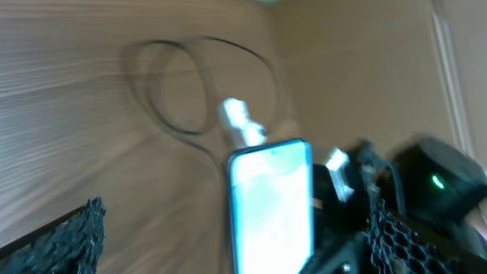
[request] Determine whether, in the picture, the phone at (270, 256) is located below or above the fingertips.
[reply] Below.
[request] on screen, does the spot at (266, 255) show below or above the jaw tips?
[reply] Below.
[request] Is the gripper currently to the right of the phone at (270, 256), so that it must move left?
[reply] nope
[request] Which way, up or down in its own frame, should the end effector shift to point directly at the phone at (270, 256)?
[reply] Down.
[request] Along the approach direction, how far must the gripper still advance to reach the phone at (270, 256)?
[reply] Roughly 0.049 metres.
